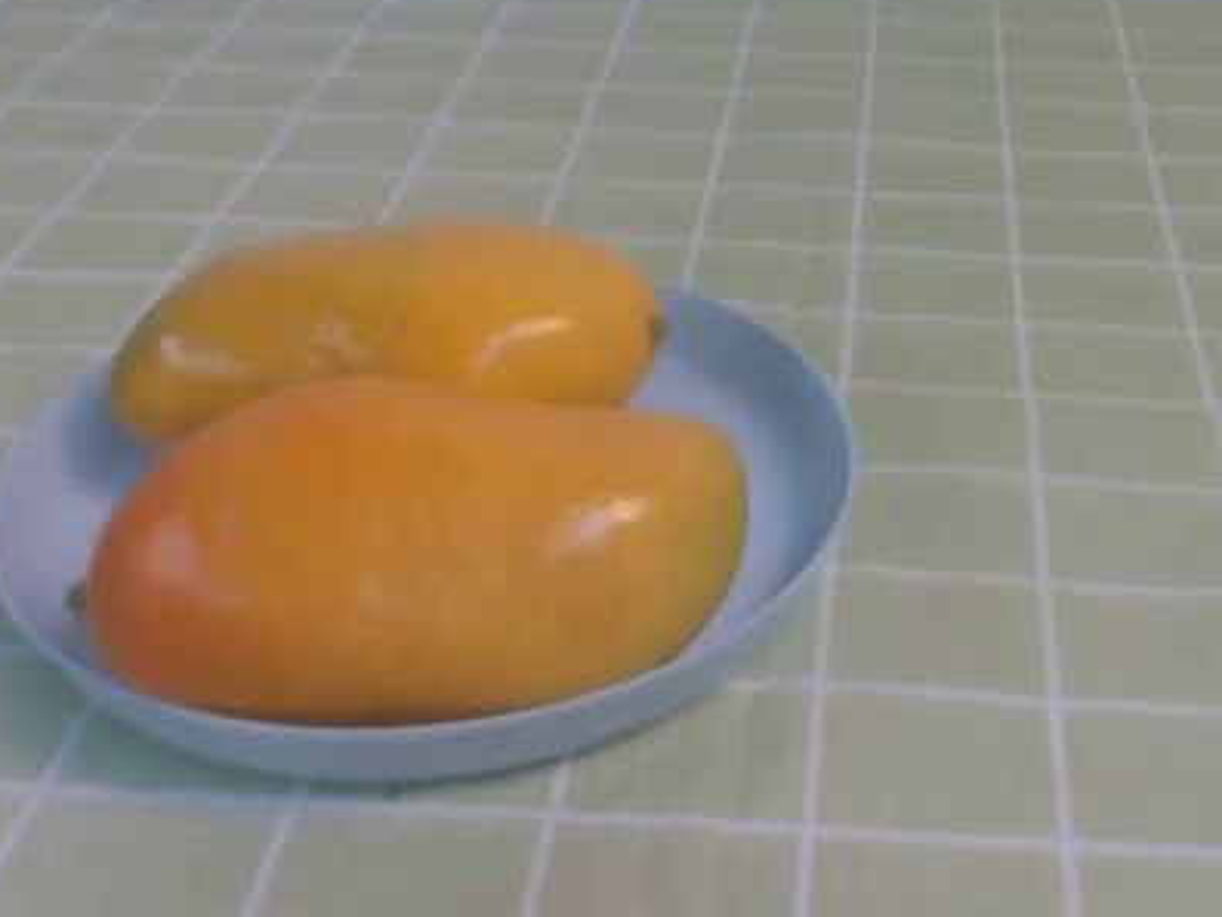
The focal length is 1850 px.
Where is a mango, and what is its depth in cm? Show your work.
Position in the image: (368, 551)
Edges: (97, 549), (742, 549)
Size in pixels = 742 − 97 = 645 px
Real size ≈ 12.1 cm
Depth = focal length × real size ÷ size in pixels = 1850 × 12.1 ÷ 645 = 34.7 cm
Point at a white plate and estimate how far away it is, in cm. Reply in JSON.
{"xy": [723, 368], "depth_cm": 46.6}
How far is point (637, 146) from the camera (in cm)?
60.1
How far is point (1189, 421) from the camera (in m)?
0.47
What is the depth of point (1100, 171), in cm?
60.7
